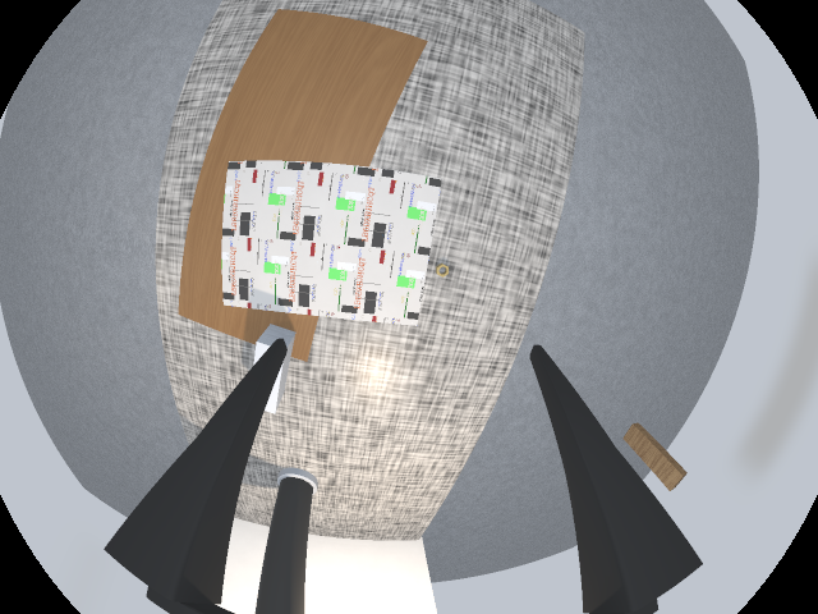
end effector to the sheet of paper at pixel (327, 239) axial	10.0 inches
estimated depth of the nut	14.7 inches
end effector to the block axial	5.9 inches
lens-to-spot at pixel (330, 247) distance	14.0 inches
